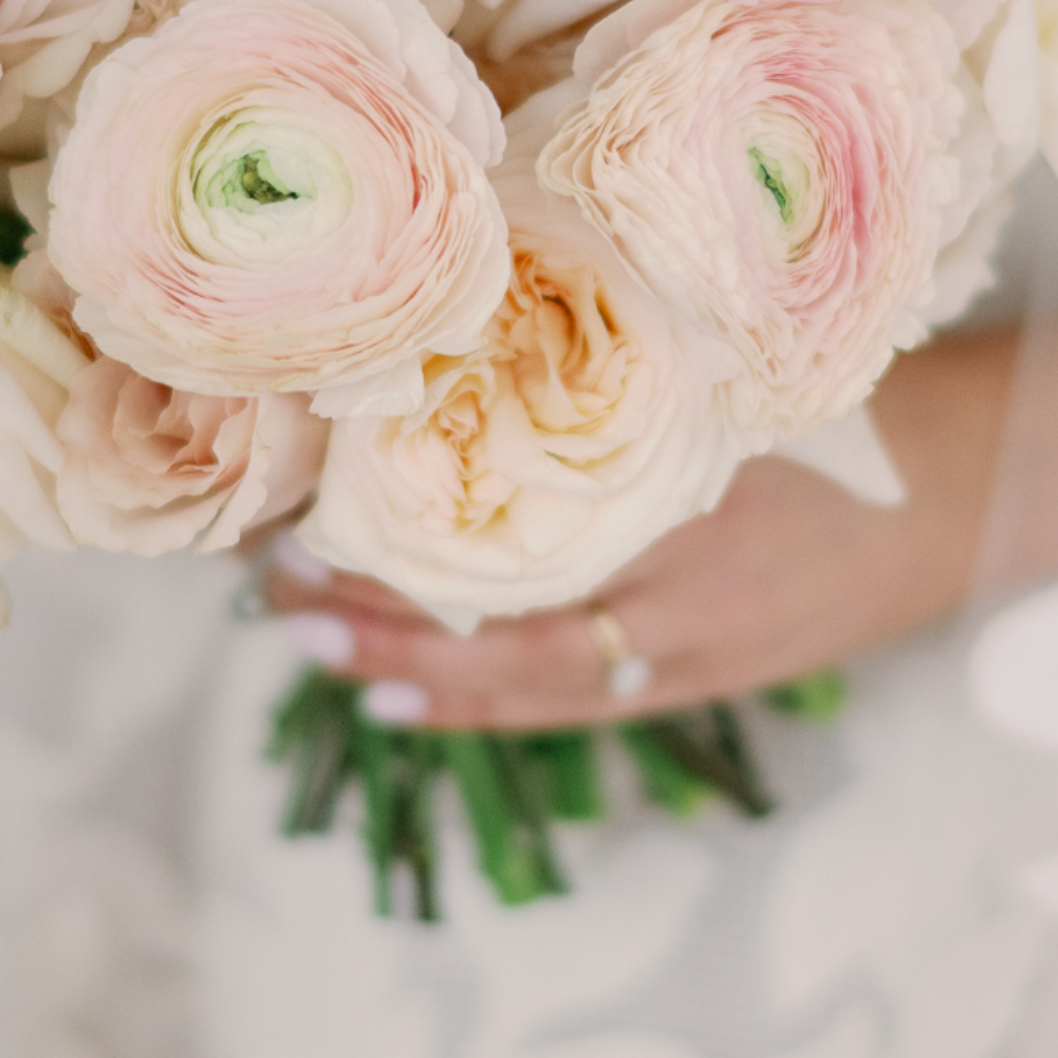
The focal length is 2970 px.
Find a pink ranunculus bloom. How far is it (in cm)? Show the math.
Position in the image: (285, 196)
Endpoints: (50, 247), (503, 145)
Apparent size = sqrt((503 - 50)**2 + (247 - 145)**2) = 464 px
Real size ~ 6.9 cm
Distance from the camera = focal length * real size / apparent size = 2970 * 6.9 / 464 = 44.2 cm
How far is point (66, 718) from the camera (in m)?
0.638
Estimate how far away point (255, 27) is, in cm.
44.2
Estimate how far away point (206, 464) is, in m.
0.463
